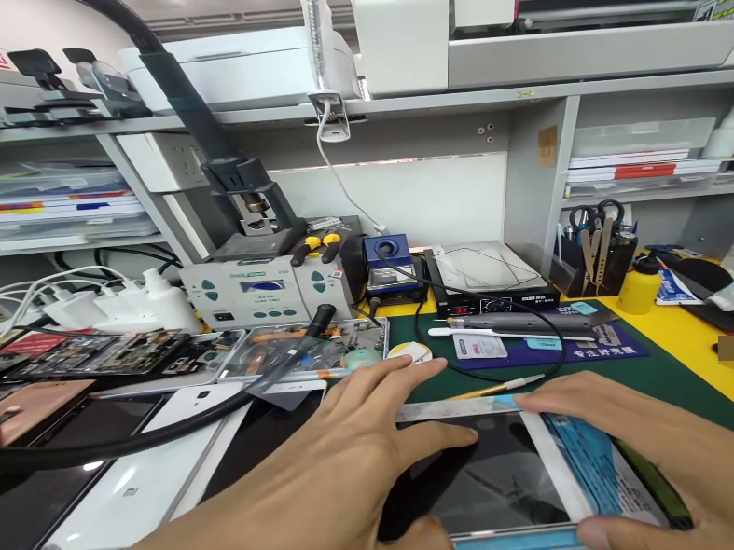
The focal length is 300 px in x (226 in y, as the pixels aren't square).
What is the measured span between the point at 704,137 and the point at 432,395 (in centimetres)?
52.7

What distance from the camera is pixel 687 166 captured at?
0.301 metres

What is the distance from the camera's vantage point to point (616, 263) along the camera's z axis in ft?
1.179

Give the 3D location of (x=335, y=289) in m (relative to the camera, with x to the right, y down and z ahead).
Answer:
(-0.036, 0.021, 0.385)

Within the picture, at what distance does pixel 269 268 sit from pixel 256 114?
0.764 ft

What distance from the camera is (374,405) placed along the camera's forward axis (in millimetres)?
196

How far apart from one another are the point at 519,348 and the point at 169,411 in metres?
0.353

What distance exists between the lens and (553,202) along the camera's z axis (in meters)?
0.363

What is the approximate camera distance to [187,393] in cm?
34.9

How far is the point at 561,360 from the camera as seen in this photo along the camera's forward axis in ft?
0.937

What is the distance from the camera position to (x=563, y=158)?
1.056ft

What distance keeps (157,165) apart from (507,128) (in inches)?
19.92

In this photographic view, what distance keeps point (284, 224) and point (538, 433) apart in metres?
0.391

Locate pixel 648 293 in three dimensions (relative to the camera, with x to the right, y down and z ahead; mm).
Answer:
(351, 31, 327)

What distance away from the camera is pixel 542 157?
1.174 ft

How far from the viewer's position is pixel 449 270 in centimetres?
43.1

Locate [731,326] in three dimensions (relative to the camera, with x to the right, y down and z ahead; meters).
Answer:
(0.412, 0.079, 0.287)
